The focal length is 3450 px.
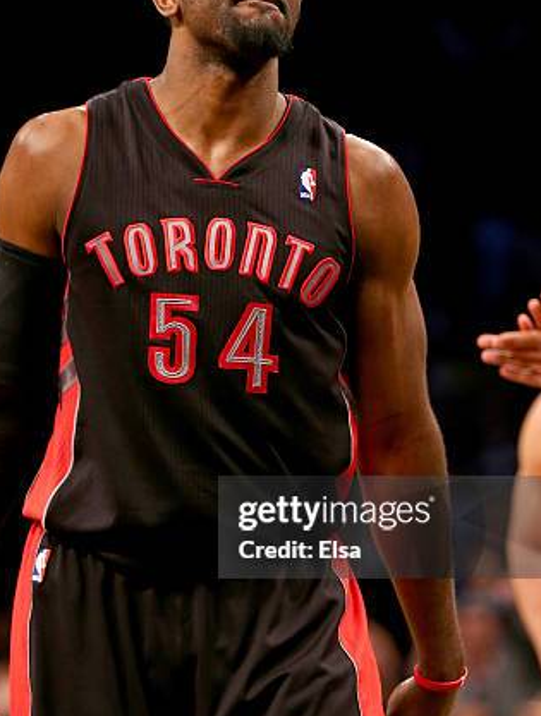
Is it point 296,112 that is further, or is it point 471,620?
point 471,620

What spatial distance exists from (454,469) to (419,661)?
11.7m

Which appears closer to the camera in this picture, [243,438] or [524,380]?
[243,438]

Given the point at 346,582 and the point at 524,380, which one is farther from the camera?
the point at 524,380

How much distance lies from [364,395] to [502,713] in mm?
8547

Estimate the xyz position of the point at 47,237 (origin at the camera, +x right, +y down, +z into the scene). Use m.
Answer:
(-0.35, -0.19, 5.40)

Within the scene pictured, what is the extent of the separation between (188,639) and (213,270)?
560mm

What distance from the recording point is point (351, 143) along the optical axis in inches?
219

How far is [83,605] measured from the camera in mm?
5226

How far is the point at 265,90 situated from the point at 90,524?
821mm

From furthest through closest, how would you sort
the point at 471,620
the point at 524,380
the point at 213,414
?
the point at 471,620, the point at 524,380, the point at 213,414

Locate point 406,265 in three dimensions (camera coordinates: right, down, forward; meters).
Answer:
(0.22, -0.15, 5.50)

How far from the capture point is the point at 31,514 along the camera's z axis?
17.7 ft

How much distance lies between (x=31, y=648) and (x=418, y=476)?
0.77 meters

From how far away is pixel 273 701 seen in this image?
5118 mm

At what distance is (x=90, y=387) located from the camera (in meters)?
5.32

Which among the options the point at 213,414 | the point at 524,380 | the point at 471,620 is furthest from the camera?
the point at 471,620

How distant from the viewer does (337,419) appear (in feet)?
17.8

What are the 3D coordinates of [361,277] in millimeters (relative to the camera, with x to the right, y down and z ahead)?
(144, -128, 5462)

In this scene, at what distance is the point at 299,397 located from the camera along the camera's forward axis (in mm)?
5305

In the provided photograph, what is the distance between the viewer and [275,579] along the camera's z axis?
17.3 ft

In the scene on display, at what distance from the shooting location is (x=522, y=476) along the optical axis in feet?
31.3

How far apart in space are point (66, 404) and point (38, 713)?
1.66 ft
